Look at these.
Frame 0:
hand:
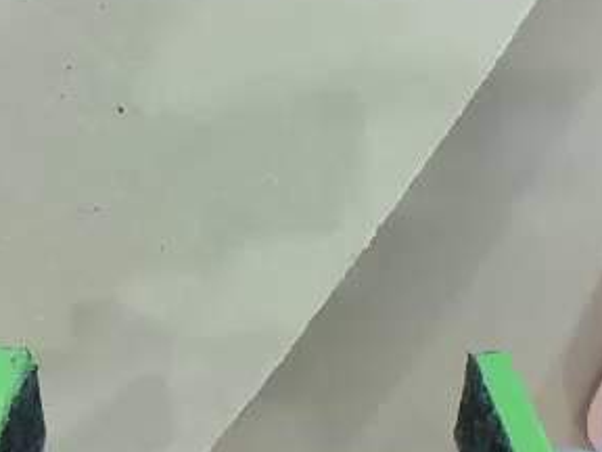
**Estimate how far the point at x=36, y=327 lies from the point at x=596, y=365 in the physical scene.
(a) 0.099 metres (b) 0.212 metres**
(b)

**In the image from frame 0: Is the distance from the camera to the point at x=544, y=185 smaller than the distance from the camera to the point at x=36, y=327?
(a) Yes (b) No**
(b)

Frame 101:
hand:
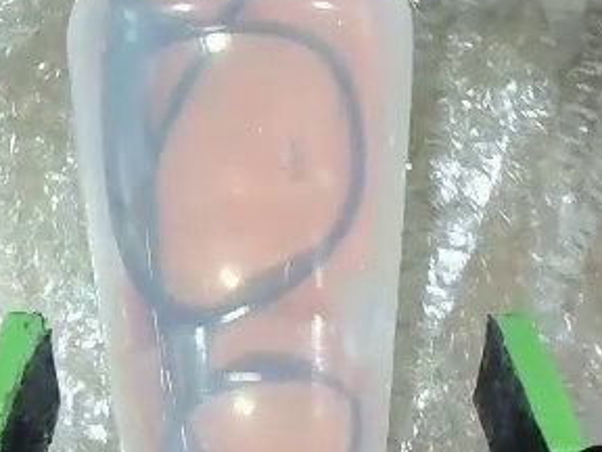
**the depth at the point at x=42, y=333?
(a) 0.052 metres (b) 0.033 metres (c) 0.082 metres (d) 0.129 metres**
(d)

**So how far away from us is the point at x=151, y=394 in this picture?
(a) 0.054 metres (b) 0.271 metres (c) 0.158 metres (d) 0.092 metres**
(c)

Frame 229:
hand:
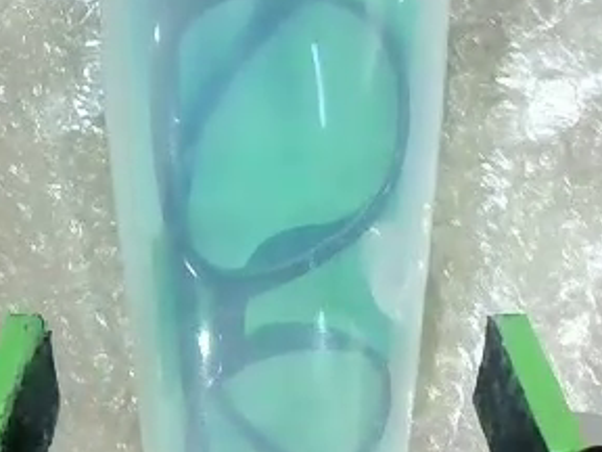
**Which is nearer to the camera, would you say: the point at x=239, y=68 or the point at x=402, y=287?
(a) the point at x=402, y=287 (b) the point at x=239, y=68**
(b)

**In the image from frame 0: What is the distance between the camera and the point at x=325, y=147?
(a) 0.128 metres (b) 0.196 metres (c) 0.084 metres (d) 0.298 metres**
(b)

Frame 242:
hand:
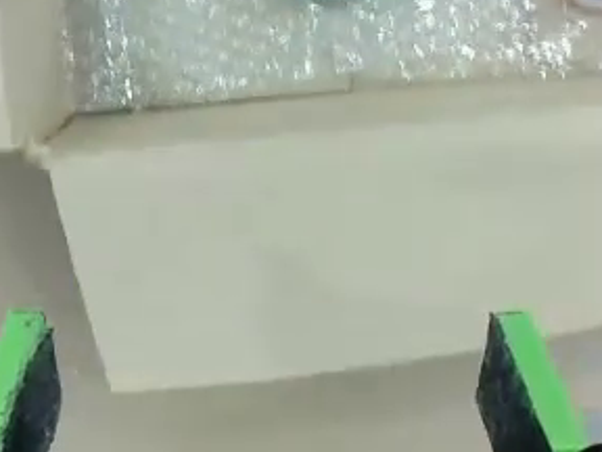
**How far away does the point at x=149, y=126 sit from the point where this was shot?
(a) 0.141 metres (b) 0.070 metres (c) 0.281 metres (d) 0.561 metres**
(c)

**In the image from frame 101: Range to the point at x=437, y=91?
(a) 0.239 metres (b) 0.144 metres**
(b)

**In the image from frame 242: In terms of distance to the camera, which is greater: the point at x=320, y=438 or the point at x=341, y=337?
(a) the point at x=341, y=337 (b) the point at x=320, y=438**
(b)

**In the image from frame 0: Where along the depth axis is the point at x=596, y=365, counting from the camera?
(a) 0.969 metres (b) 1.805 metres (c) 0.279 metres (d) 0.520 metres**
(c)

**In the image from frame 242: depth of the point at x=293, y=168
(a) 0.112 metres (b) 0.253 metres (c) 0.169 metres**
(b)

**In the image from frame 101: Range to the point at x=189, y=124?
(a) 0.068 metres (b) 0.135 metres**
(b)

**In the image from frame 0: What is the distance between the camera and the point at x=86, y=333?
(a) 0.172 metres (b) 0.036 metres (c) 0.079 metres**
(a)

